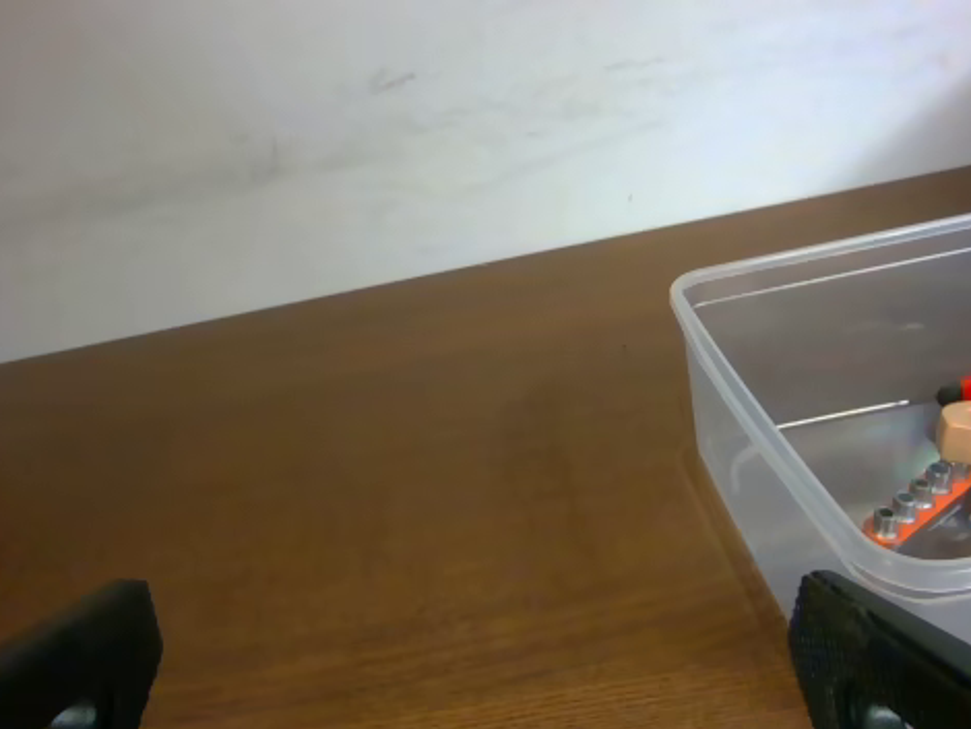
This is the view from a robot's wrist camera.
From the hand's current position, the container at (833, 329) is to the right.
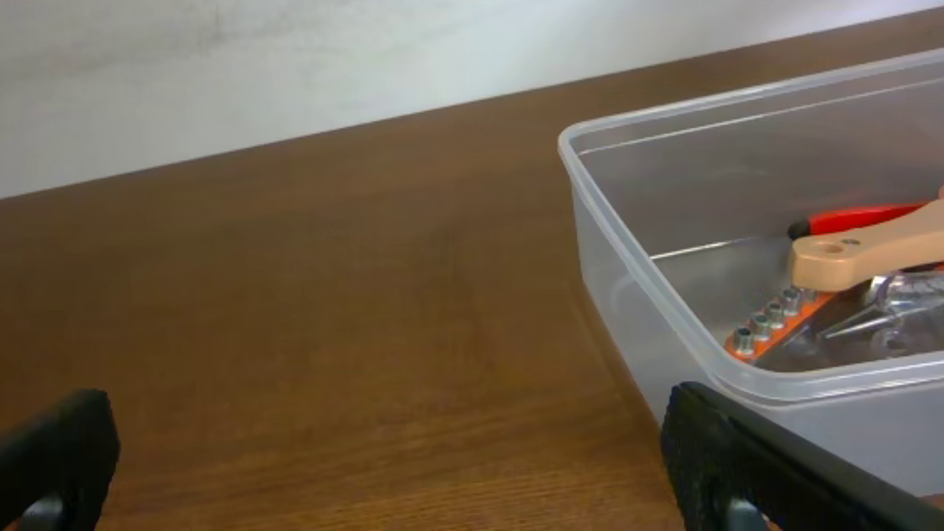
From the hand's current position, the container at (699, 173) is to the right.
